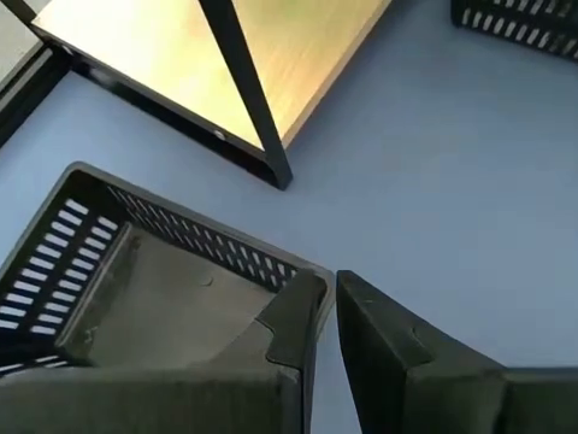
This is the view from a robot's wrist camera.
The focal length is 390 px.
- measured depth of the surface at x=561, y=104: 23.6 centimetres
- measured depth of the surface at x=208, y=105: 21.7 centimetres
- measured depth of the surface at x=302, y=338: 6.7 centimetres
- measured depth of the surface at x=396, y=195: 23.0 centimetres
- measured depth of the surface at x=160, y=70: 23.0 centimetres
- measured depth of the surface at x=430, y=171: 23.2 centimetres
